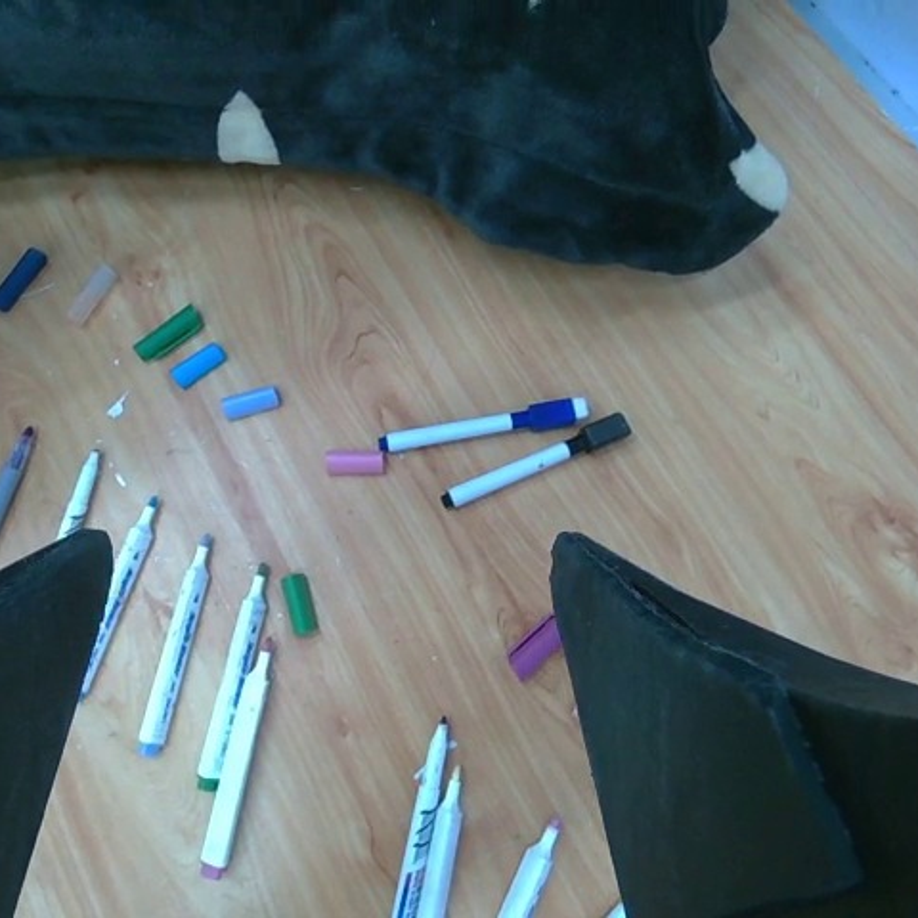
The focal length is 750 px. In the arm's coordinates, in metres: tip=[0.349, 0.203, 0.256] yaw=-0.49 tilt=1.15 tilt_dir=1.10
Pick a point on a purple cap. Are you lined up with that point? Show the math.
Purple cap: at (532, 651)
Spot straight below the gripper: (366, 624)
Gap right in the image ≈ 0.081 m
Gap up in the image ≈ -0.014 m
Image right, in the arm's axes = (cos(yaw), sin(yaw)) = (cos(-0.49), sin(-0.49)) = (0.882, -0.471)
Image up, in the arm's axes = (-sin(yaw), cos(yaw)) = (0.471, 0.882)
Move = gap right · image right + gap up · image up = 0.081 · (0.882, -0.471) + (-0.014) · (0.471, 0.882) = (0.065, -0.050) m
Target = tip + move = (0.349, 0.203) + (0.065, -0.050) = (0.414, 0.153) m
Distance to move = √(0.065² + (-0.050)²) = 0.082 m
Lined up (within 0.02 m)? 0.082 ≥ 0.02, so no
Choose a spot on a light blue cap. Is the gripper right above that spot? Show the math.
Light blue cap: at (205, 358)
Spot straight below the gripper: (366, 624)
Gap right in the image ≈ -0.089 m
Gap up in the image ≈ 0.144 m
Image right, in the arm's axes = (cos(yaw), sin(yaw)) = (cos(-0.49), sin(-0.49)) = (0.882, -0.471)
Image up, in the arm's axes = (-sin(yaw), cos(yaw)) = (0.471, 0.882)
Move = gap right · image right + gap up · image up = -0.089 · (0.882, -0.471) + 0.144 · (0.471, 0.882) = (-0.011, 0.169) m
Target = tip + move = (0.349, 0.203) + (-0.011, 0.169) = (0.338, 0.372) m
Distance to move = √((-0.011)² + 0.169²) = 0.169 m
Lined up (within 0.02 m)? 0.169 ≥ 0.02, so no
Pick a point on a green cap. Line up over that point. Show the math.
Green cap: at (184, 324)
Spot straight below the gripper: (366, 624)
Gap right in the image ≈ -0.103 m
Gap up in the image ≈ 0.165 m
Image right, in the arm's axes = (cos(yaw), sin(yaw)) = (cos(-0.49), sin(-0.49)) = (0.882, -0.471)
Image up, in the arm's axes = (-sin(yaw), cos(yaw)) = (0.471, 0.882)
Move = gap right · image right + gap up · image up = -0.103 · (0.882, -0.471) + 0.165 · (0.471, 0.882) = (-0.013, 0.194) m
Target = tip + move = (0.349, 0.203) + (-0.013, 0.194) = (0.336, 0.397) m
Distance to move = √((-0.013)² + 0.194²) = 0.194 m
Lined up to begin with (within 0.02 m)? 0.194 ≥ 0.02, so no
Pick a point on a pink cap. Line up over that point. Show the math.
Pink cap: at (341, 459)
Spot straight below the gripper: (366, 624)
Gap right in the image ≈ -0.013 m
Gap up in the image ≈ 0.085 m
Image right, in the arm's axes = (cos(yaw), sin(yaw)) = (cos(-0.49), sin(-0.49)) = (0.882, -0.471)
Image up, in the arm's axes = (-sin(yaw), cos(yaw)) = (0.471, 0.882)
Move = gap right · image right + gap up · image up = -0.013 · (0.882, -0.471) + 0.085 · (0.471, 0.882) = (0.029, 0.081) m
Target = tip + move = (0.349, 0.203) + (0.029, 0.081) = (0.378, 0.284) m
Distance to move = √(0.029² + 0.081²) = 0.086 m
Lined up to begin with (within 0.02 m)? 0.086 ≥ 0.02, so no
